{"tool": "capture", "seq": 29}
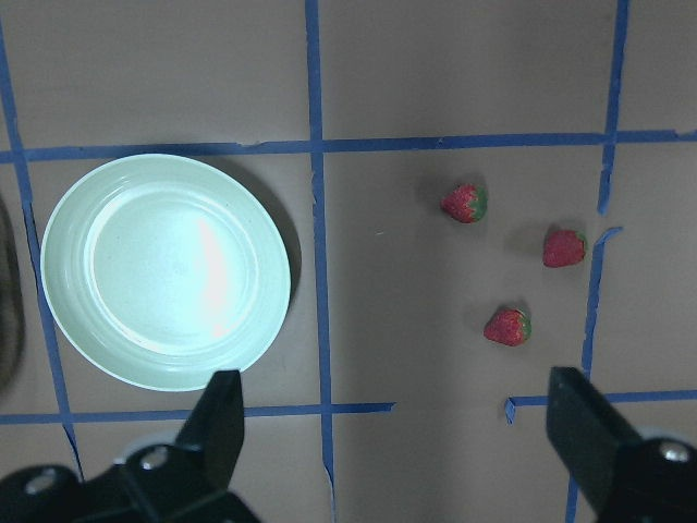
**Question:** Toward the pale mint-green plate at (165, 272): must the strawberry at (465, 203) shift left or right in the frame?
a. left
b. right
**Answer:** a

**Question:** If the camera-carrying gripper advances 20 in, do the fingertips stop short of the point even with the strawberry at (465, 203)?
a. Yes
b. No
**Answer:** b

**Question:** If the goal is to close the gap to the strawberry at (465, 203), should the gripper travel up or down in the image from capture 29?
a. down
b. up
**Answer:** b

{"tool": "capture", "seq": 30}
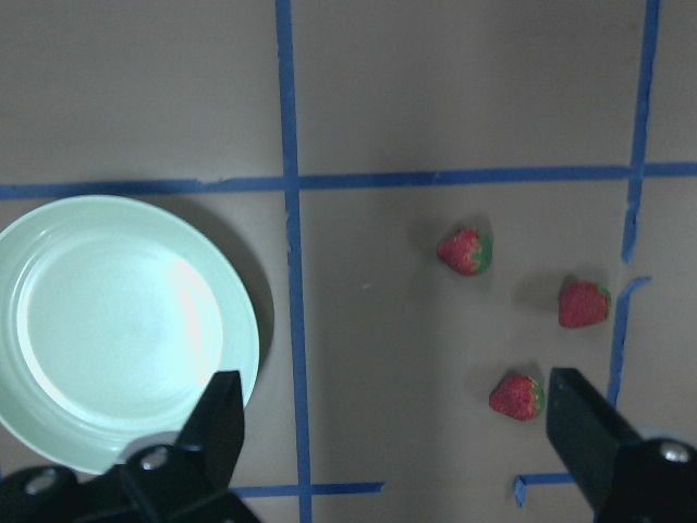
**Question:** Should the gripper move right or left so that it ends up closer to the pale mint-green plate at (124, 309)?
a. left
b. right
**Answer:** a

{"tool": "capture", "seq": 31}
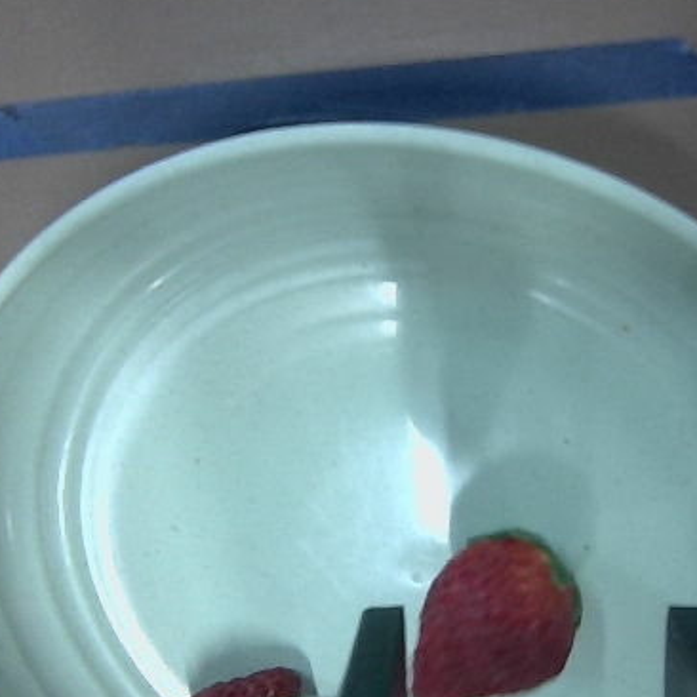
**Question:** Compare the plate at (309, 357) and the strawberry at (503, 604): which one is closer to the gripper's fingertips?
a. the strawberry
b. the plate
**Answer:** a

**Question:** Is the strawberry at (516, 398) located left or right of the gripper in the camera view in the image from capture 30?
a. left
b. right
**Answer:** b

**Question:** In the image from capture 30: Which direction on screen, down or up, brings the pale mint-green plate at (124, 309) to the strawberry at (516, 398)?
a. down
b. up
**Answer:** a

